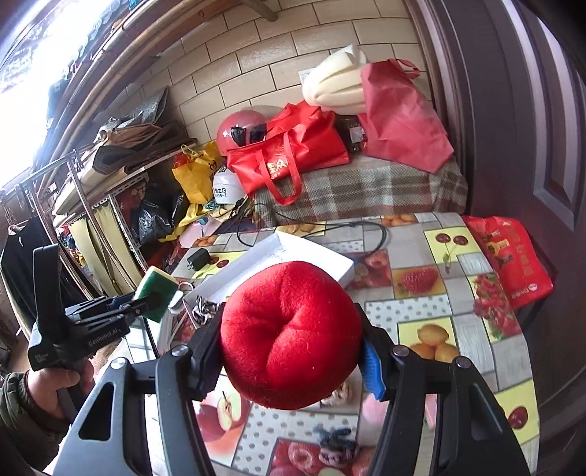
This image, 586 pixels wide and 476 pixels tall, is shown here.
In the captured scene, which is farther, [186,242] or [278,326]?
[186,242]

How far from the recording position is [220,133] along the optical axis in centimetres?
81.4

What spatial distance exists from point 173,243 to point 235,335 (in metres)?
1.32

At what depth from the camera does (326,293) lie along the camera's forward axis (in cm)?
9.2

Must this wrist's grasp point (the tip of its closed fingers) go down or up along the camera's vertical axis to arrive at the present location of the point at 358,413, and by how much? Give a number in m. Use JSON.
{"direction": "down", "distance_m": 0.187}

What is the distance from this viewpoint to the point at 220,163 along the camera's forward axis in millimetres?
965

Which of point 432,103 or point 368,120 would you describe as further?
point 432,103

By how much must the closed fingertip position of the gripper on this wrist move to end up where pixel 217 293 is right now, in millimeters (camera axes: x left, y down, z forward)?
(176, 72, 387)

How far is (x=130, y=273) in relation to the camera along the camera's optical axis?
106.7 cm

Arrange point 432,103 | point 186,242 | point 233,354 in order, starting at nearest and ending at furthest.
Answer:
point 233,354
point 432,103
point 186,242

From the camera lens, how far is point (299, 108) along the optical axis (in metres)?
0.67

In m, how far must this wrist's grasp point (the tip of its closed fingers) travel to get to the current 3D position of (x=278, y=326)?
0.04

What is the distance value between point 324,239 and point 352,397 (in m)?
0.41

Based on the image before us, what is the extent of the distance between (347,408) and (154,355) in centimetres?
35.4

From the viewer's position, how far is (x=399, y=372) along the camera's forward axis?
64 millimetres

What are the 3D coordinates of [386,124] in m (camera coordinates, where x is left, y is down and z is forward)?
(-0.271, -0.350, 0.531)

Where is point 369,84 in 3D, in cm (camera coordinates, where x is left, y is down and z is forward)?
(-21.5, -44.6, 47.2)

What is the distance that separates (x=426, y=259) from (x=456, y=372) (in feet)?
1.43

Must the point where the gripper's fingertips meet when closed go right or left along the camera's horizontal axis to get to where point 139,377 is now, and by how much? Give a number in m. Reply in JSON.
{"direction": "left", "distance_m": 0.057}

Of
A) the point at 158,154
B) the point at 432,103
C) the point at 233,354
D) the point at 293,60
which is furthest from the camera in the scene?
the point at 158,154

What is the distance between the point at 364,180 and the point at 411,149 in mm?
179

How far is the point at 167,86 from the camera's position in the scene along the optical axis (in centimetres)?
87.3

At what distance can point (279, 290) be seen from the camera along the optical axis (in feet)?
0.31

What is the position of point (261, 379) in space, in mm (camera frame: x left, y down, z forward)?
(11, 50, 75)

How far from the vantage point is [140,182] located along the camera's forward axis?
1.04 metres

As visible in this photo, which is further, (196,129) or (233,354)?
(196,129)

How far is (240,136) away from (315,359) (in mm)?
863
